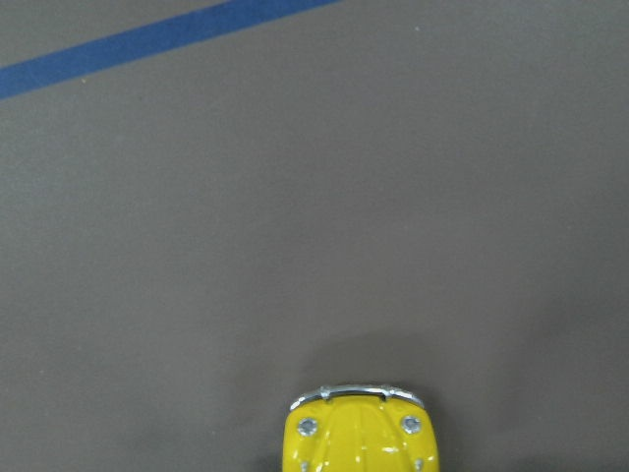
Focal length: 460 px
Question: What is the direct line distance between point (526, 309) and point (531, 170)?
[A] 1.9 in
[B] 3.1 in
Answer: [A] 1.9 in

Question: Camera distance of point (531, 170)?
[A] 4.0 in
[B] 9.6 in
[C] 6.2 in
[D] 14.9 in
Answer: [C] 6.2 in

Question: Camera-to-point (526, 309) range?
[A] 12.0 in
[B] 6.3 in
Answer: [B] 6.3 in

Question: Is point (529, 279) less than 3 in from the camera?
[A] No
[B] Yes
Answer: [A] No

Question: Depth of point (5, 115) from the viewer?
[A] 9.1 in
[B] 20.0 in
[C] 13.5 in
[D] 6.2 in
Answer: [D] 6.2 in

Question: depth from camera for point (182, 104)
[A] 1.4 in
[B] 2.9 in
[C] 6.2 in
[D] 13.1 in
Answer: [C] 6.2 in

